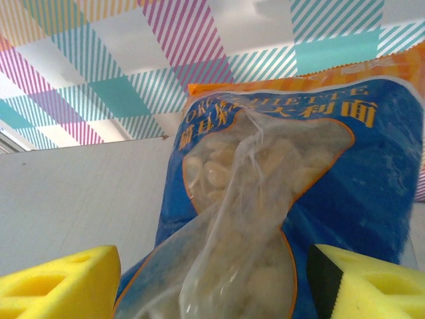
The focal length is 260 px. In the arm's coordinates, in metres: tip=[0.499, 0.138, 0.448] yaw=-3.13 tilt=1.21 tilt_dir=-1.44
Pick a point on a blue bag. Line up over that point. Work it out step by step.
Blue bag: pixel (372, 199)
Where the gripper would land: (256, 310)
Gap right in the image ≈ 0.067 m
Gap up in the image ≈ 0.029 m
Image right, in the arm's axes = (cos(yaw), sin(yaw)) = (cos(-3.13), sin(-3.13)) = (-1.000, -0.012)
Image up, in the arm's axes = (-sin(yaw), cos(yaw)) = (0.012, -1.000)
Move = gap right × image right + gap up × image up = 0.067 × (-1.000, -0.012) + 0.029 × (0.012, -1.000) = (-0.067, -0.030) m
Goal = tip + move = (0.499, 0.138) + (-0.067, -0.030) = (0.432, 0.108) m
Distance to move = √((-0.067)² + (-0.030)²) = 0.073 m
Lined up before the move (within 0.02 m)? 0.073 ≥ 0.02, so no
